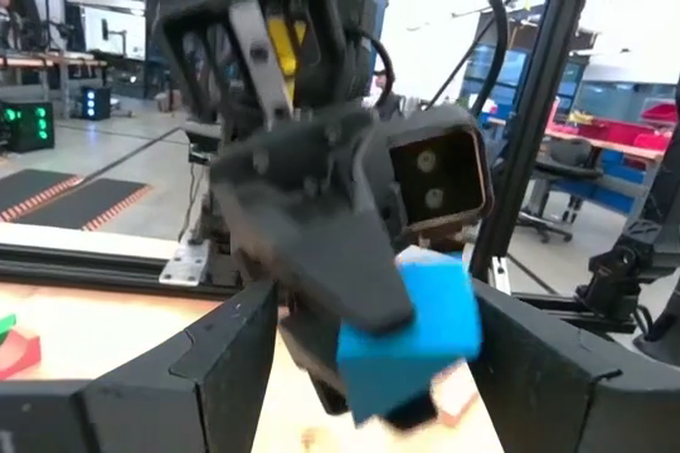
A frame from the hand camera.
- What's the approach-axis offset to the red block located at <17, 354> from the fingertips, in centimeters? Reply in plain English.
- Along where the gripper points, the separation between its tips and the red block located at <17, 354> is 21.1cm.
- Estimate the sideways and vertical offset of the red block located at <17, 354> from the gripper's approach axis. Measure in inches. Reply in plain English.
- To center the red block located at <17, 354> on the tool axis, the gripper moves 11.5in left and 7.0in down.
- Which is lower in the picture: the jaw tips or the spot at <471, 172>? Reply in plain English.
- In the picture, the jaw tips appear lower than the spot at <471, 172>.
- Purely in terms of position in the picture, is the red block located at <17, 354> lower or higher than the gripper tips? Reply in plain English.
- The red block located at <17, 354> is lower in the picture.
